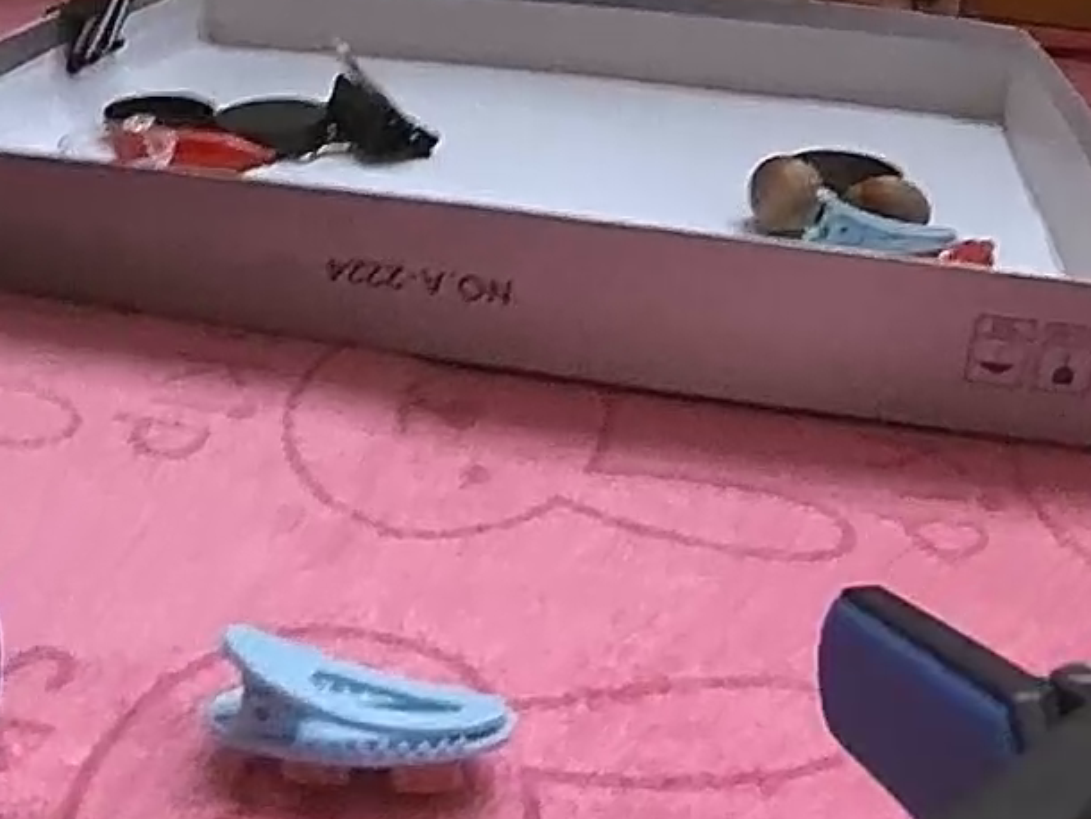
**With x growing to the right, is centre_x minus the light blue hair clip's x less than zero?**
no

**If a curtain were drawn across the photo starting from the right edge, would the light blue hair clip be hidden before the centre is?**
no

